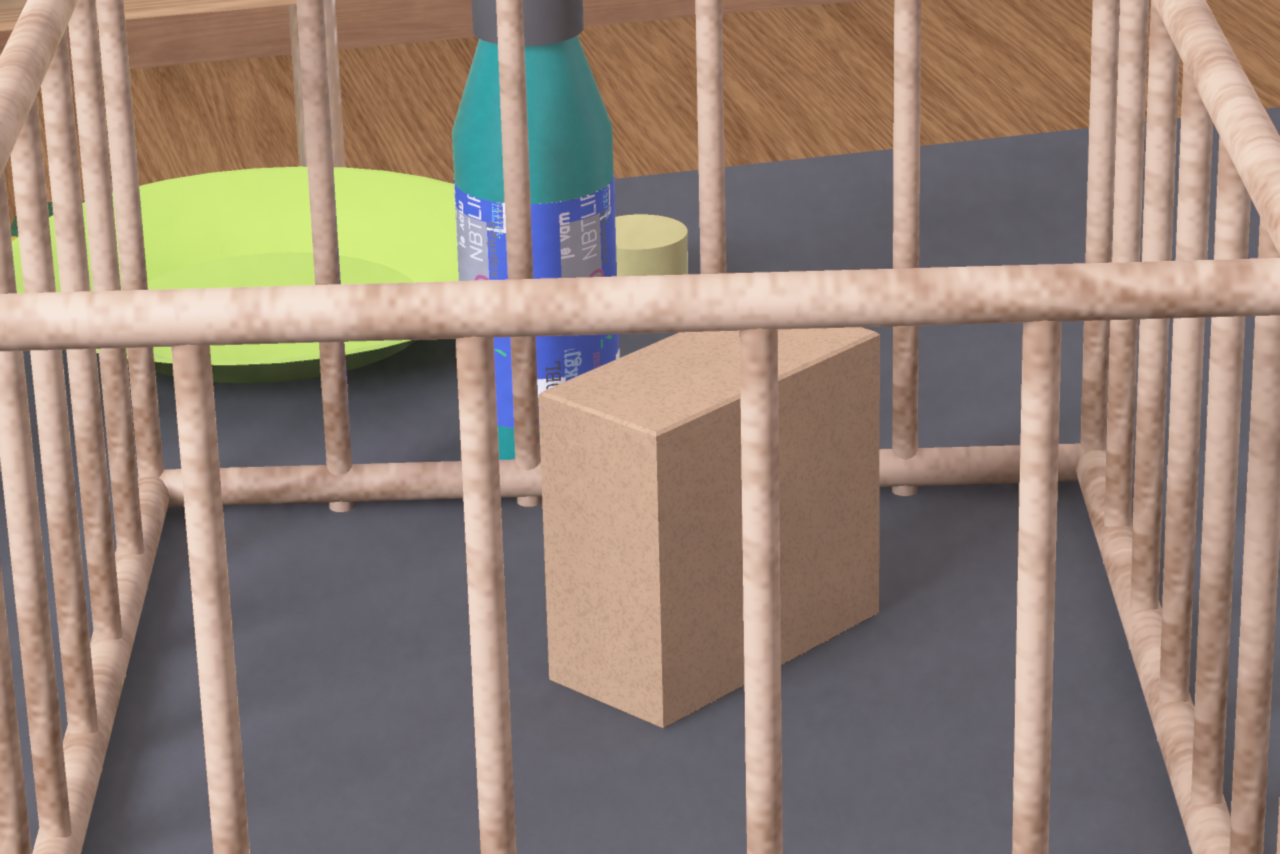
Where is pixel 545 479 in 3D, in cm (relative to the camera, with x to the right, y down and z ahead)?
(-2.3, 1.3, 85.8)

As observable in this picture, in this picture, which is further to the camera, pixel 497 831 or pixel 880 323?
pixel 497 831

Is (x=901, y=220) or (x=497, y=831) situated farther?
(x=901, y=220)

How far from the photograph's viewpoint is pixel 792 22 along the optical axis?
4.474 m

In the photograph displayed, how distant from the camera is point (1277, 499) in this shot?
0.712m

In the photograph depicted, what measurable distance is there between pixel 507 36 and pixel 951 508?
177 millimetres

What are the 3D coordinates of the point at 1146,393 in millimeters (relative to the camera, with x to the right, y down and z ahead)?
(122, -8, 860)

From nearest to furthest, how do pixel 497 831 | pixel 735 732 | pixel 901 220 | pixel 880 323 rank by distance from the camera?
pixel 880 323
pixel 497 831
pixel 735 732
pixel 901 220

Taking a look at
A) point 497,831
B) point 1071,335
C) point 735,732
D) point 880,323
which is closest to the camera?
point 880,323

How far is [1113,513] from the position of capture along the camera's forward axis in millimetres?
926

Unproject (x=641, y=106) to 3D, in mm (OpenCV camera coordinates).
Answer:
(2, -376, 4188)

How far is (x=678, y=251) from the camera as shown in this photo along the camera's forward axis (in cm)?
109.8

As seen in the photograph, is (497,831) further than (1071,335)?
No

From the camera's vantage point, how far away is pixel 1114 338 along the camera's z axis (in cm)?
90.7

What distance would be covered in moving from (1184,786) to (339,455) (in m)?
0.271

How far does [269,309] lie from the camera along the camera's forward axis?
2.096ft

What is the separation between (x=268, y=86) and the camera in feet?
14.077

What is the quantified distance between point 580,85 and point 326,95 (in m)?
0.072

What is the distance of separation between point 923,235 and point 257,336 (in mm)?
544

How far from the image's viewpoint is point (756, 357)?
645 millimetres

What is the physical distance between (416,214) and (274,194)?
0.051m

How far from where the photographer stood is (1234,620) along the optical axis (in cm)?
90.3

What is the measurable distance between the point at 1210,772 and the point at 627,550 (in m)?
0.148
